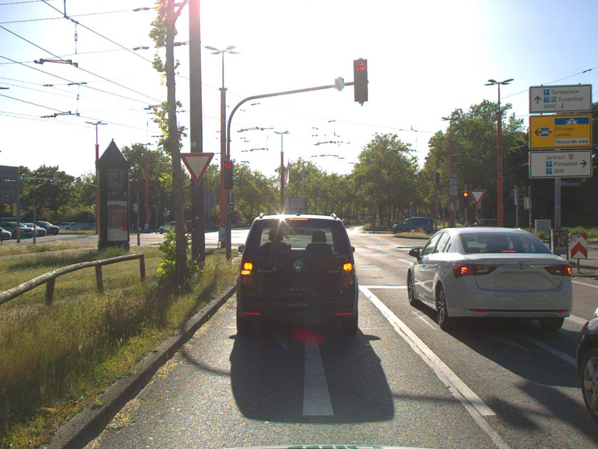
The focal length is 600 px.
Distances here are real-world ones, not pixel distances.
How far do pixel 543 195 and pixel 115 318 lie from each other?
68177 mm

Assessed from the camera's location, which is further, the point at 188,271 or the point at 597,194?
the point at 597,194

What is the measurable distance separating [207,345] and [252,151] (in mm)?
26019

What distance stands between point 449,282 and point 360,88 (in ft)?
30.4

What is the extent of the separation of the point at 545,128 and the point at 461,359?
699 inches

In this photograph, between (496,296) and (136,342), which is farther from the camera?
(496,296)

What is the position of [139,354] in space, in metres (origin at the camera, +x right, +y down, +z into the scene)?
(-1.66, 1.29, 6.30)

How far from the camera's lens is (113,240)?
29861 mm

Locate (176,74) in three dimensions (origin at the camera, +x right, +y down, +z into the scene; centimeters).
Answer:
(-250, -293, 1234)

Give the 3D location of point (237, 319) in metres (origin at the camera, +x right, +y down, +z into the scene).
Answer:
(-0.99, 1.45, 9.74)

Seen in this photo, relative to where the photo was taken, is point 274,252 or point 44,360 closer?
point 44,360

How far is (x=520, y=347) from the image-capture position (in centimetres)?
753

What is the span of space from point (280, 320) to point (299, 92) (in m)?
10.6

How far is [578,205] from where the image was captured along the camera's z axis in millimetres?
70047

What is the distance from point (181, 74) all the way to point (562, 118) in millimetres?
15663

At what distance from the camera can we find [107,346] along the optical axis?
20.8ft

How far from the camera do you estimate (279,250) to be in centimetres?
970

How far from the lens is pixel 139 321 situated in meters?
8.02

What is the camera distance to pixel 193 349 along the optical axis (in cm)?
742

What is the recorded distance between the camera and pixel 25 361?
524cm

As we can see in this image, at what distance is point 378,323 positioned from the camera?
9.32 metres

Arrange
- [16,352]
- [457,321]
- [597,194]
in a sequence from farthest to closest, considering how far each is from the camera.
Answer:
[597,194] → [457,321] → [16,352]

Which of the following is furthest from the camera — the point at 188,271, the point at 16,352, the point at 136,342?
the point at 188,271
